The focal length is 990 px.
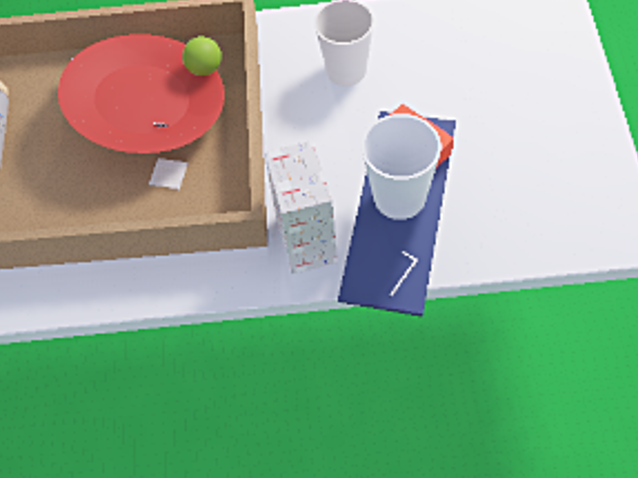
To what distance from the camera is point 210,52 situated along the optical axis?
1.435 m

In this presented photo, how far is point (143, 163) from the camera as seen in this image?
56.54 inches

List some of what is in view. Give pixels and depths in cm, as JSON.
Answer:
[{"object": "plate", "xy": [138, 94], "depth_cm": 145.2}]

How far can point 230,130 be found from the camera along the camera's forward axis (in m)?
1.456

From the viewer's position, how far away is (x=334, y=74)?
1.465 metres

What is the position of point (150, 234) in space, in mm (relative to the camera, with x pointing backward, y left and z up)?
(-1310, 224, 6)

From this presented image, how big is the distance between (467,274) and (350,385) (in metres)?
0.742

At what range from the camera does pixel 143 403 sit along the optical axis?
2015 mm

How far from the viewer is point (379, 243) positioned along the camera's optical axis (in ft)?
4.002

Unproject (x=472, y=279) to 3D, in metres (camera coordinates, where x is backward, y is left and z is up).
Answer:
(-1.319, -0.200, -0.052)

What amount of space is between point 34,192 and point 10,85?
0.693 ft

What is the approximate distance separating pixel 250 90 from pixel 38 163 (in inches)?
13.17

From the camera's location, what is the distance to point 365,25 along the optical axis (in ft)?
4.725

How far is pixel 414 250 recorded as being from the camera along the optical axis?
121.3 centimetres
